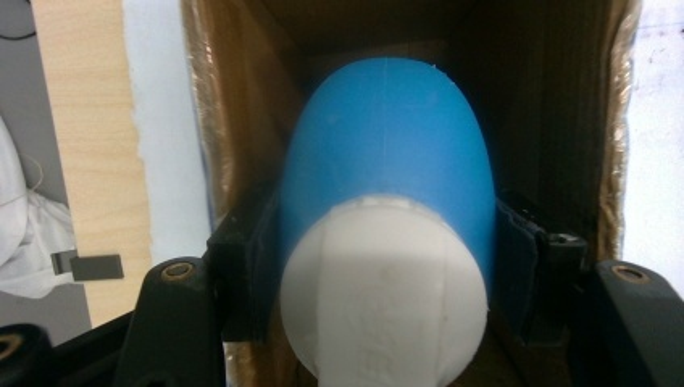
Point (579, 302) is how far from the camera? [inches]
Approximately 2.8 inches.
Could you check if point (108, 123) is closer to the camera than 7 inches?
no
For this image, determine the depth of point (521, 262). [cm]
That's 8.0 centimeters.
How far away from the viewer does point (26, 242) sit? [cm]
It's about 97.1 centimeters away.
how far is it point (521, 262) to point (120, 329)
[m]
roughly 0.085 meters
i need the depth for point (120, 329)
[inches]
Looks like 2.6 inches.
